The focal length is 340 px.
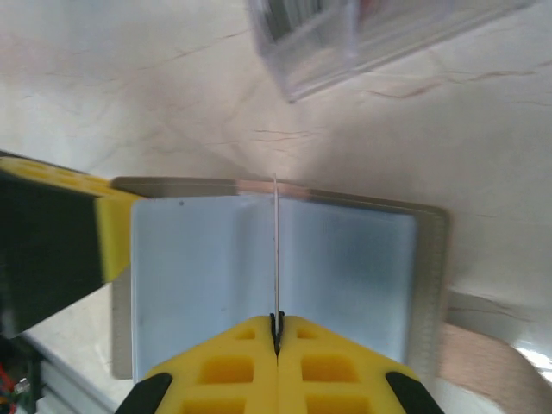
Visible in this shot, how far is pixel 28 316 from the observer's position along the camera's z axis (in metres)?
0.117

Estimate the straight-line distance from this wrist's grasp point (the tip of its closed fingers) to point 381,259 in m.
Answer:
0.060

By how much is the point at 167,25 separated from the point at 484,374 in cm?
22.4

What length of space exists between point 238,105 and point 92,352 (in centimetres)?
24.0

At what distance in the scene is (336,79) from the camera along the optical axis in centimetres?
14.2

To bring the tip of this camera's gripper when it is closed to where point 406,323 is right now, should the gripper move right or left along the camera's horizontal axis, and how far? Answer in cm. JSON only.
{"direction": "right", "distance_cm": 5.0}

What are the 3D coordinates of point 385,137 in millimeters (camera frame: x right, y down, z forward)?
(45, -28, 134)

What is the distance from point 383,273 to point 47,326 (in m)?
0.324

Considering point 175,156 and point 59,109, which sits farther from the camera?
point 59,109

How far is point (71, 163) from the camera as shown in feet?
0.852

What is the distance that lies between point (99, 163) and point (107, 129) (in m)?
0.026

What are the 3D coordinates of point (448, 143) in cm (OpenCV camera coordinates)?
(6.4, -2.3, 12.2)

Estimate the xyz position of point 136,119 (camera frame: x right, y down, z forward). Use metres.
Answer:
(-0.085, -0.056, 0.213)

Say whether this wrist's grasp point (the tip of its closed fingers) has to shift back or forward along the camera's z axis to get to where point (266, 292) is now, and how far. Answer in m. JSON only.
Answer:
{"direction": "forward", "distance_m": 0.053}

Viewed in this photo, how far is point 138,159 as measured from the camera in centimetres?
21.6

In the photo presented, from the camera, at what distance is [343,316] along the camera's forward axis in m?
0.142

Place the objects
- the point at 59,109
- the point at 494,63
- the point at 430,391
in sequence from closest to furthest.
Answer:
the point at 494,63
the point at 430,391
the point at 59,109

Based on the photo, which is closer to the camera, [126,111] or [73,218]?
[73,218]

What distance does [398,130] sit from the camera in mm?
131

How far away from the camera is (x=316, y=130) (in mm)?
149

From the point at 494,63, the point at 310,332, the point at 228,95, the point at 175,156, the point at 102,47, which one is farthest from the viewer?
the point at 102,47

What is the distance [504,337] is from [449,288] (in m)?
0.024

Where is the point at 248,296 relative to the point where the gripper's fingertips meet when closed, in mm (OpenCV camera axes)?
(-11, 2, 49)

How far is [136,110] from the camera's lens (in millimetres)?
212

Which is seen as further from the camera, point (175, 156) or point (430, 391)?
point (175, 156)

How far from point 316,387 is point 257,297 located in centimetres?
8.7

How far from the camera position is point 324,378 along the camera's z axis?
0.234 ft
